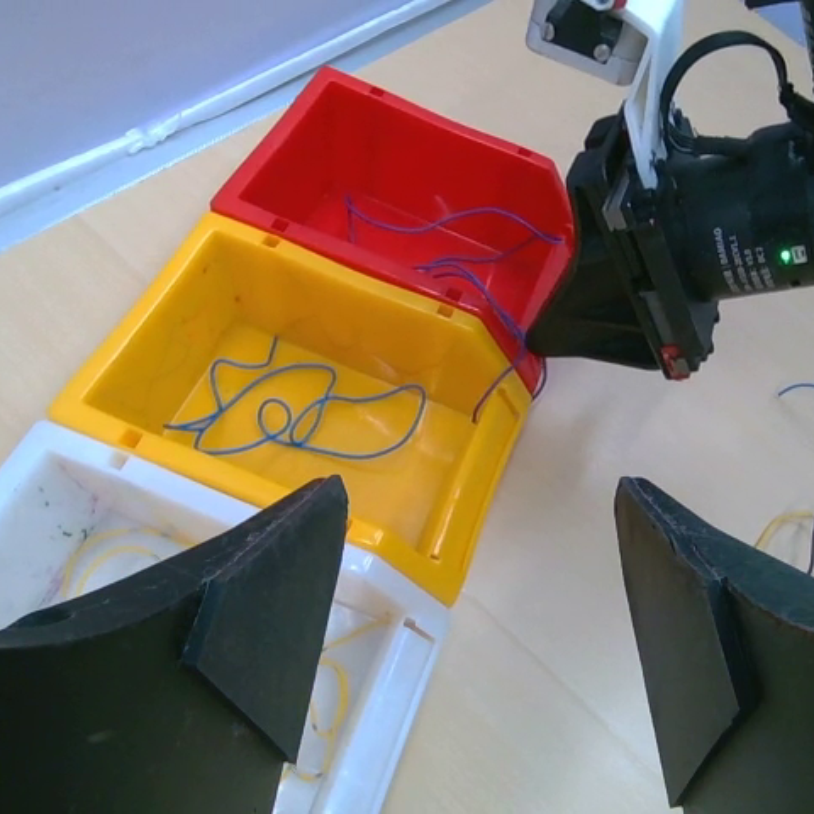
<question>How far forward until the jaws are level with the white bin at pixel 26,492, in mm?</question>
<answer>62 millimetres</answer>
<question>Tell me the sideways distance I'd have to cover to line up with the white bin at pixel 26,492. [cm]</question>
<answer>19 centimetres left</answer>
